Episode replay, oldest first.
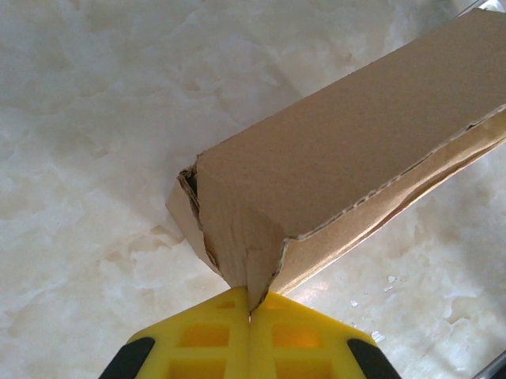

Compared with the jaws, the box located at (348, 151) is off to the right.
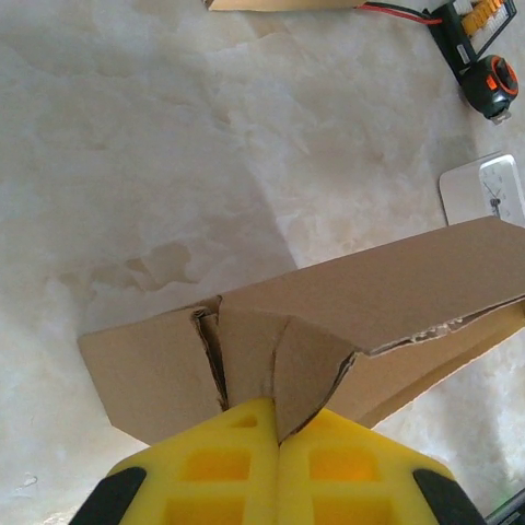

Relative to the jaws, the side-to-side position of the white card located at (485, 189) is 193 millimetres right.
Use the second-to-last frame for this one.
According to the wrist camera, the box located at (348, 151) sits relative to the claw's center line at 46 millimetres up.
